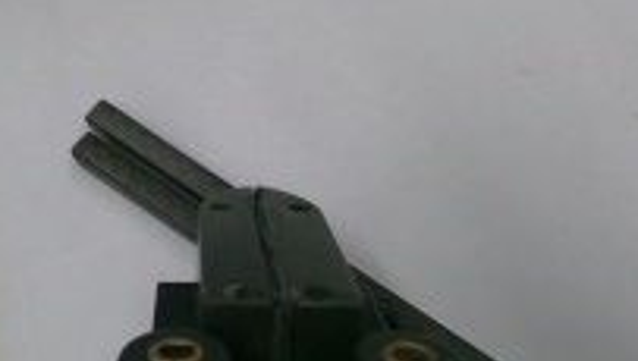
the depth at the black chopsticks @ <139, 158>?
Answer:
It's roughly 13.9 cm from the lens.
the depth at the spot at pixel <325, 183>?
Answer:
It's roughly 13.8 cm from the lens.
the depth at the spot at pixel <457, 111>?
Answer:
It's roughly 14.5 cm from the lens.
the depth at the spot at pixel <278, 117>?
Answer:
It's roughly 14.6 cm from the lens.
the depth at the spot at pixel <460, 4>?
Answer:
It's roughly 16.1 cm from the lens.
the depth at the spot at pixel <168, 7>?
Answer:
It's roughly 16.4 cm from the lens.
